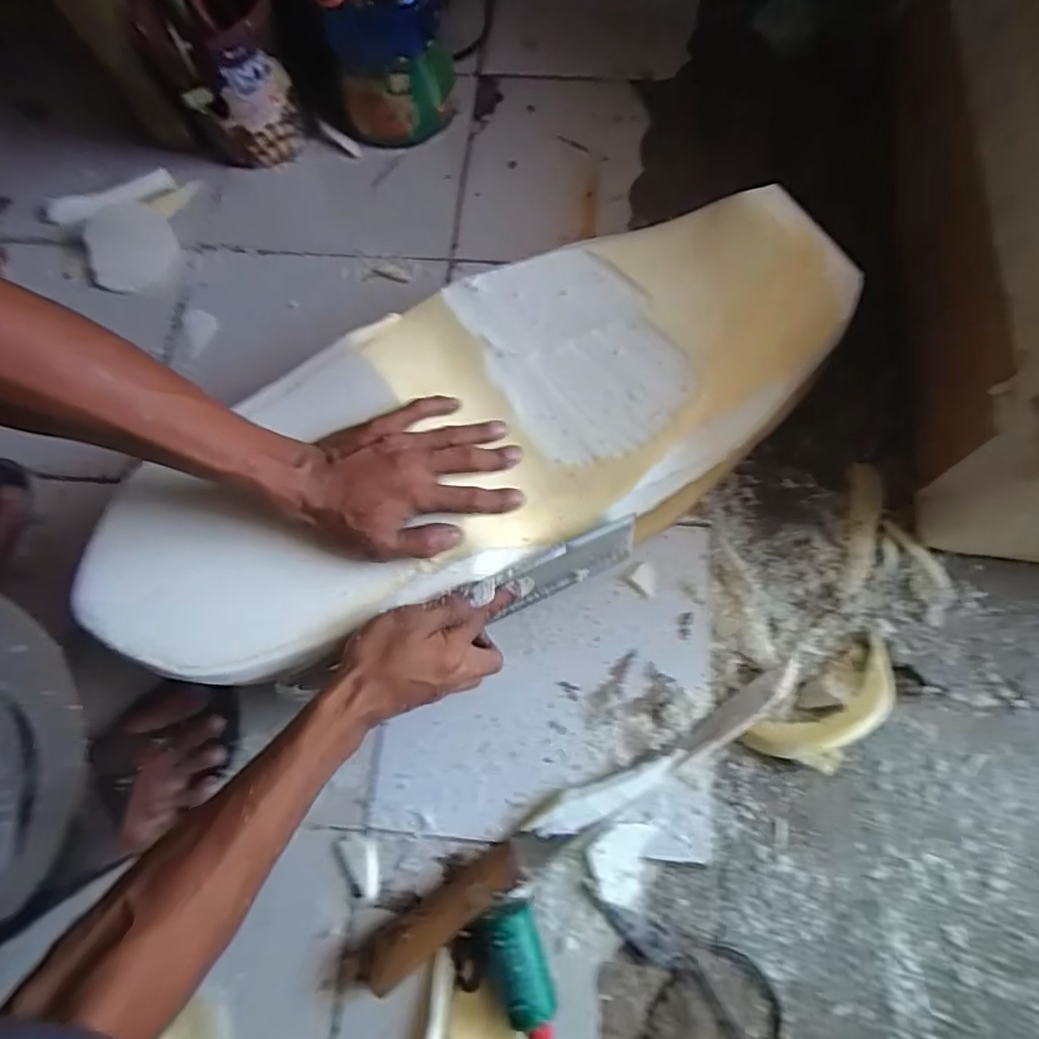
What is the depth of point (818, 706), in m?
0.515
